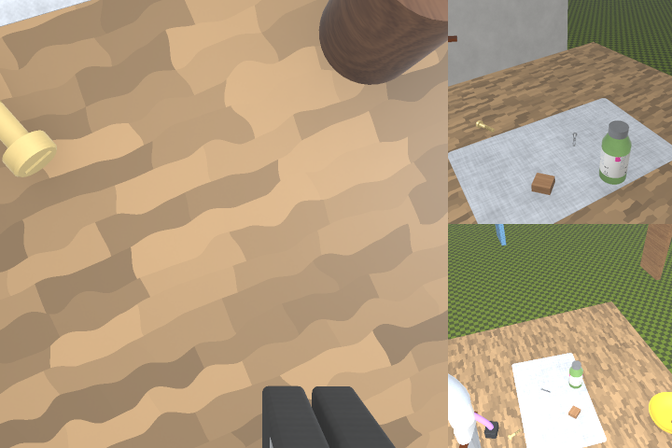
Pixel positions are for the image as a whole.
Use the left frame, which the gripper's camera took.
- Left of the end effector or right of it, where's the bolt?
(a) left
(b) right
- a
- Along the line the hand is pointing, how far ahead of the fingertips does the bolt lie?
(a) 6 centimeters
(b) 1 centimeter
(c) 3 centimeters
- c
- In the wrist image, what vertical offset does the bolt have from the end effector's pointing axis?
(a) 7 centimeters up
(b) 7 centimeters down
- a
